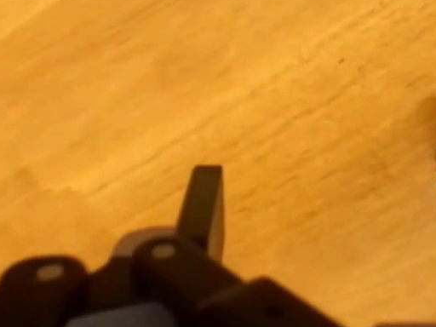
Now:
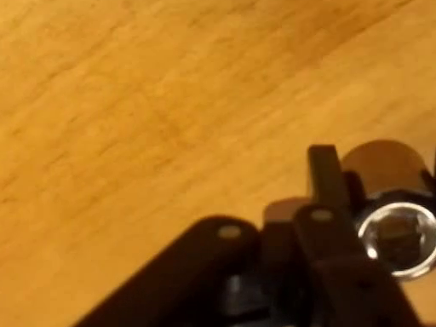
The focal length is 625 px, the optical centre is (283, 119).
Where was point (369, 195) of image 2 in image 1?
moved
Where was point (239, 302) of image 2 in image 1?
on the gripper
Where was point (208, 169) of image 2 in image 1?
[403, 198]
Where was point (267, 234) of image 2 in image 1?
on the gripper
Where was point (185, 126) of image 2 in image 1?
[390, 162]
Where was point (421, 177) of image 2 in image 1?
moved
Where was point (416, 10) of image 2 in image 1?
out of view
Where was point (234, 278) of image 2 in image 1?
on the gripper
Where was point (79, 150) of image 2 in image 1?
[305, 175]
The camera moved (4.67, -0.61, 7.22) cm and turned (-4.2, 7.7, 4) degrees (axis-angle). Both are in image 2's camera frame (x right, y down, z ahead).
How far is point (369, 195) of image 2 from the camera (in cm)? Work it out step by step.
In image 1: it moved, so can't triangulate
Estimated depth ~ 14.8 cm
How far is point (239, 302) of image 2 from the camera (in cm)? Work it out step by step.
In image 1: it moves with the camera, so can't triangulate
Estimated depth ~ 11.5 cm
